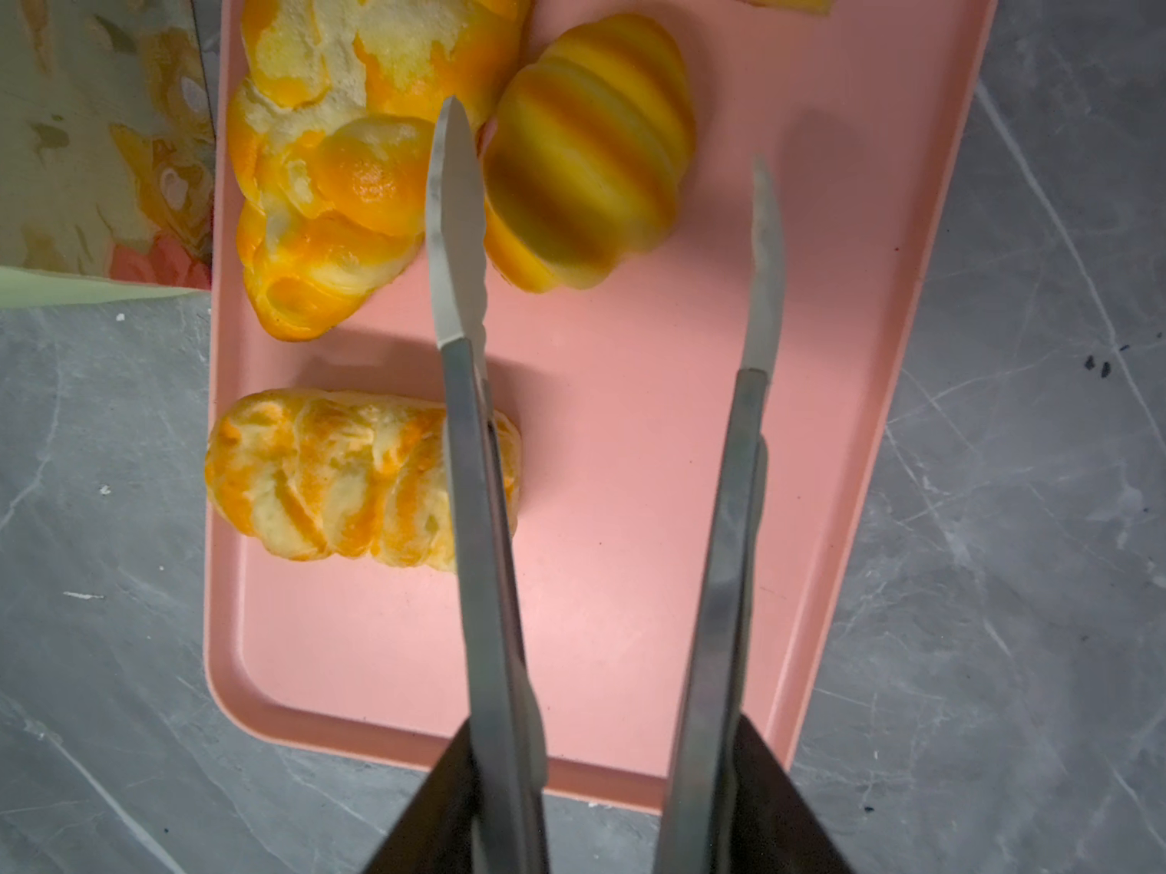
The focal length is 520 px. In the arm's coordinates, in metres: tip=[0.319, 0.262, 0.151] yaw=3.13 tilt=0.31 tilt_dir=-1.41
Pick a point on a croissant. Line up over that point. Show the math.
Croissant: pixel (325, 468)
Spot straight below the gripper: (614, 517)
Offset right in the image: about -0.098 m
Offset up in the image: about 0.029 m
Image right, in the arm's axes = (cos(yaw), sin(yaw)) = (cos(3.13), sin(3.13)) = (-1.000, 0.012)
Image up, in the arm's axes = (-sin(yaw), cos(yaw)) = (-0.012, -1.000)
Move = offset right * image right + offset up * image up = -0.098 * (-1.000, 0.012) + 0.029 * (-0.012, -1.000) = (0.098, -0.030) m
New position = tip + move = (0.319, 0.262) + (0.098, -0.030) = (0.417, 0.232) m
Length of the move = sqrt(0.098^2 + (-0.030)^2) = 0.102 m
Lined up before the move (within 0.02 m)? 0.102 >= 0.02, so no
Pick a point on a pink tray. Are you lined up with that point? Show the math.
Pink tray: pixel (335, 666)
Spot straight below the gripper: (614, 517)
Offset right in the image: about -0.130 m
Offset up in the image: about -0.070 m
Image right, in the arm's axes = (cos(yaw), sin(yaw)) = (cos(3.13), sin(3.13)) = (-1.000, 0.012)
Image up, in the arm's axes = (-sin(yaw), cos(yaw)) = (-0.012, -1.000)
Move = offset right * image right + offset up * image up = -0.130 * (-1.000, 0.012) + (-0.070) * (-0.012, -1.000) = (0.131, 0.068) m
New position = tip + move = (0.319, 0.262) + (0.131, 0.068) = (0.450, 0.330) m
Length of the move = sqrt(0.131^2 + 0.068^2) = 0.148 m
Lined up (within 0.02 m)? 0.148 >= 0.02, so no
